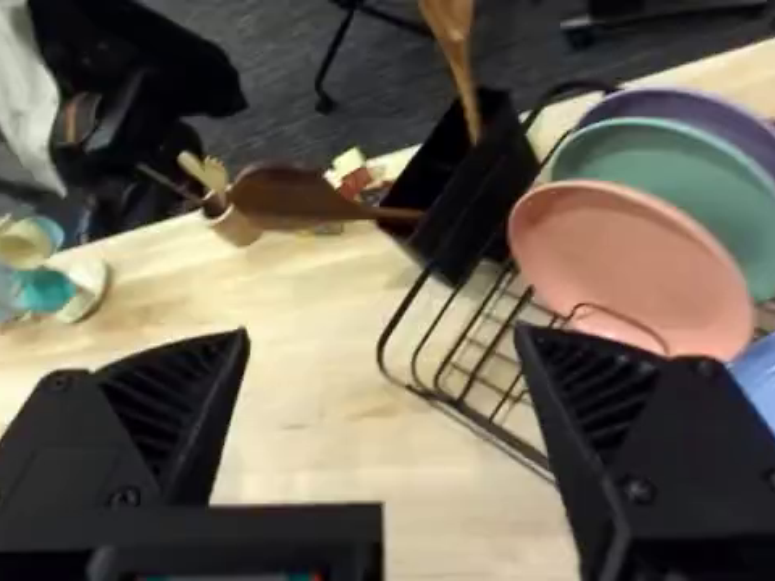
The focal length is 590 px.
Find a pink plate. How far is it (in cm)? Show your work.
Pixel: (615, 255)
Edge pixels: (510, 232), (750, 300)
Apparent size = √((750 − 510)² + (300 − 232)²) = 249 px
True size ≈ 16.9 cm
Distance = focal length × true size / apparent size = 590 × 16.9 / 249 = 40.0 cm
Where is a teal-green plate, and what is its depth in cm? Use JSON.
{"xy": [654, 155], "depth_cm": 40.5}
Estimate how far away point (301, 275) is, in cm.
67.7
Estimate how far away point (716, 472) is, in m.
0.14
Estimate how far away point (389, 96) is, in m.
2.08
